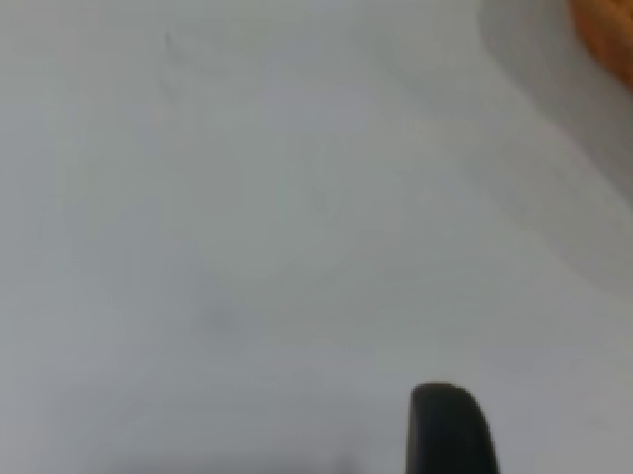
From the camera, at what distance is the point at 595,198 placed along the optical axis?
0.487 metres

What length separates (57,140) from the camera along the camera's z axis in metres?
0.492

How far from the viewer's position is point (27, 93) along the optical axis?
0.497 meters

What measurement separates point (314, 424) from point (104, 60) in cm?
20.5

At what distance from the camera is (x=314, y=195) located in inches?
19.15

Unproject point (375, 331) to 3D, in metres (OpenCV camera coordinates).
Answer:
(0.027, 0.044, 0.472)

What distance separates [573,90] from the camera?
498 millimetres

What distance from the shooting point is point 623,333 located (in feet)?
1.551

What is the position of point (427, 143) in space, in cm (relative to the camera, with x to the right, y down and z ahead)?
(5.3, -4.5, 49.2)

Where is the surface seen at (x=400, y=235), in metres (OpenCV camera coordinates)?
(0.040, -0.001, 0.482)

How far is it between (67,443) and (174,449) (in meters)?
0.048

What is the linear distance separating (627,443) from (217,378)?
0.185 meters

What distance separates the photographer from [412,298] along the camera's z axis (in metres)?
0.476

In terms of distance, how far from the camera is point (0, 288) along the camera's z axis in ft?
1.560

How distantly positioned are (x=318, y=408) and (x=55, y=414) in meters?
0.120

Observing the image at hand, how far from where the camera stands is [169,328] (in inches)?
18.57

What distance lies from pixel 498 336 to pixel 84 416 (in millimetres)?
193

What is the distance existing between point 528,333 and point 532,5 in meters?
0.163
